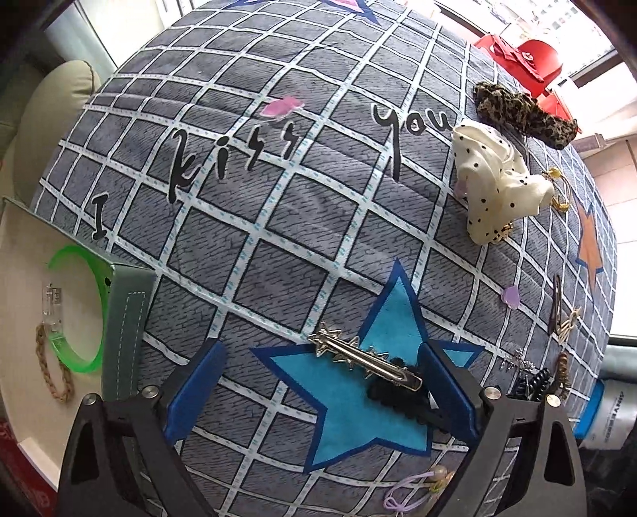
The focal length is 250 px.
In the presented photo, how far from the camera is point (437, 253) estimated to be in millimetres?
132

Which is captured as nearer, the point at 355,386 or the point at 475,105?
the point at 355,386

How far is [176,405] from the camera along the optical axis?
6.1 centimetres

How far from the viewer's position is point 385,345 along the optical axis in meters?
0.125

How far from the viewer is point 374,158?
130 mm

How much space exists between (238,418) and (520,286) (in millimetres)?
211

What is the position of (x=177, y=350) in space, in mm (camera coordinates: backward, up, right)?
(-109, -42, -76)

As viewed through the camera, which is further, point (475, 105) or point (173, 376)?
point (475, 105)

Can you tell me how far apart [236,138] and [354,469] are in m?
0.212

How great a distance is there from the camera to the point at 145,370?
105mm

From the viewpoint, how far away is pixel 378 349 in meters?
0.125

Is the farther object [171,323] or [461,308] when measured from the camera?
[461,308]

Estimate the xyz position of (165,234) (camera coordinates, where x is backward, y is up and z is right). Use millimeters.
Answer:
(-112, 20, -84)

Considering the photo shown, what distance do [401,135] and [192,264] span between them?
0.145 m

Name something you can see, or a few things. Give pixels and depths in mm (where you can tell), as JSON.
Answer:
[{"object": "leopard scrunchie", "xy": [522, 113]}, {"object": "lilac hair tie", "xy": [414, 489]}, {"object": "silver star hair clip", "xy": [364, 356], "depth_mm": 118}, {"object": "green bangle", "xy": [86, 310]}, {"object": "checked grey cloth", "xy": [279, 223], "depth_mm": 120}, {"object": "open box", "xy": [24, 302]}]

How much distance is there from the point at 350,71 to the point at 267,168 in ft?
0.339

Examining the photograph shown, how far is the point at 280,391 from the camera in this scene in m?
0.116

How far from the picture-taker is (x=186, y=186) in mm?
114
